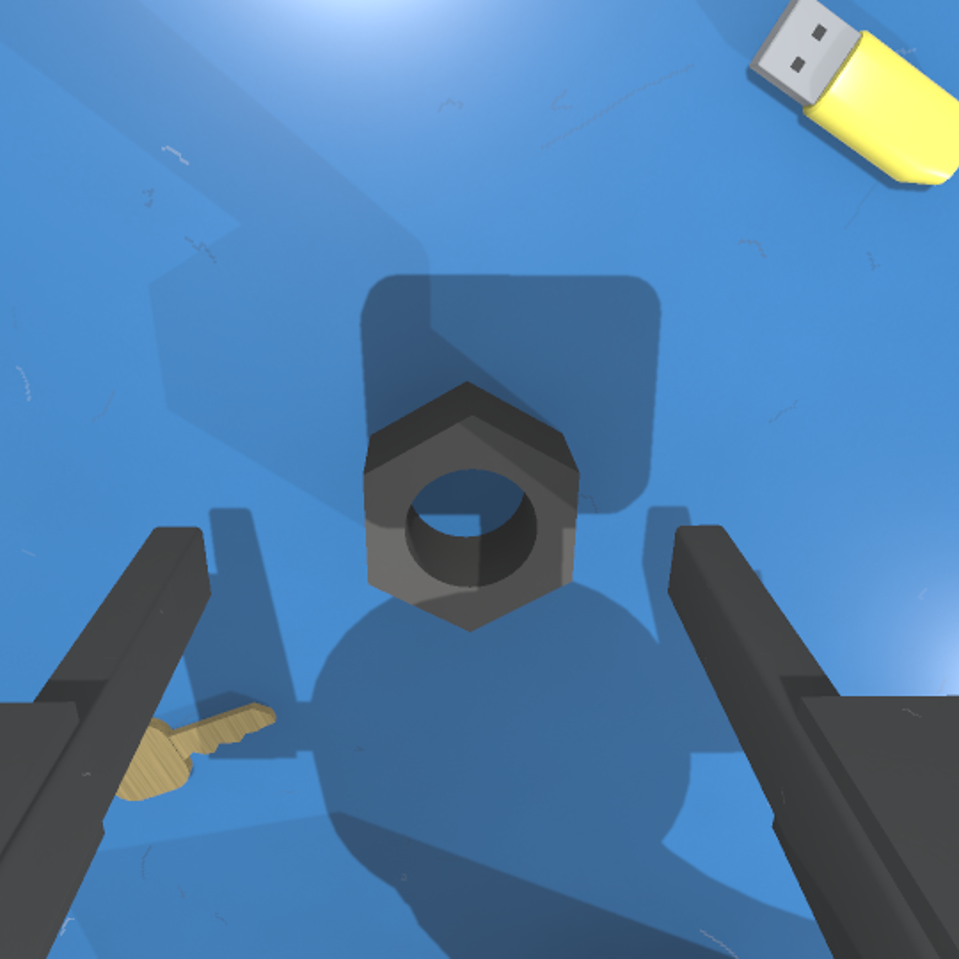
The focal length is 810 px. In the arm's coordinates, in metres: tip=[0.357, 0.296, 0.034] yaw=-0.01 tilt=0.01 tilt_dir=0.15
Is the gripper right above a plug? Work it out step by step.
Plug: at (865, 95)
Where the gripper would land: (438, 493)
Gap right in the image ≈ 0.070 m
Gap up in the image ≈ 0.075 m
Image right, in the arm's axes = (cos(yaw), sin(yaw)) = (cos(-0.01), sin(-0.01)) = (1.000, -0.010)
Image up, in the arm's axes = (-sin(yaw), cos(yaw)) = (0.010, 1.000)
Move = gap right · image right + gap up · image up = 0.070 · (1.000, -0.010) + 0.075 · (0.010, 1.000) = (0.071, 0.074) m
Goal = tip + move = (0.357, 0.296) + (0.071, 0.074) = (0.428, 0.370) m
Distance to move = √(0.071² + 0.074²) = 0.103 m
Lined up (within 0.02 m)? 0.103 ≥ 0.02, so no
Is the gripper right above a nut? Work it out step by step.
Nut: at (480, 562)
Where the gripper would land: (438, 493)
Gap right in the image ≈ 0.008 m
Gap up in the image ≈ -0.010 m
Image right, in the arm's axes = (cos(yaw), sin(yaw)) = (cos(-0.01), sin(-0.01)) = (1.000, -0.010)
Image up, in the arm's axes = (-sin(yaw), cos(yaw)) = (0.010, 1.000)
Move = gap right · image right + gap up · image up = 0.008 · (1.000, -0.010) + (-0.010) · (0.010, 1.000) = (0.008, -0.010) m
Goal = tip + move = (0.357, 0.296) + (0.008, -0.010) = (0.365, 0.286) m
Distance to move = √(0.008² + (-0.010)²) = 0.013 m
Lined up (within 0.02 m)? 0.013 < 0.02, so yes
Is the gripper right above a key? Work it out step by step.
Key: at (176, 746)
Where the gripper would land: (438, 493)
Gap right in the image ≈ -0.061 m
Gap up in the image ≈ -0.063 m
Image right, in the arm's axes = (cos(yaw), sin(yaw)) = (cos(-0.01), sin(-0.01)) = (1.000, -0.010)
Image up, in the arm's axes = (-sin(yaw), cos(yaw)) = (0.010, 1.000)
Move = gap right · image right + gap up · image up = -0.061 · (1.000, -0.010) + (-0.063) · (0.010, 1.000) = (-0.062, -0.062) m
Goal = tip + move = (0.357, 0.296) + (-0.062, -0.062) = (0.295, 0.234) m
Distance to move = √((-0.062)² + (-0.062)²) = 0.088 m
Lined up (within 0.02 m)? 0.088 ≥ 0.02, so no
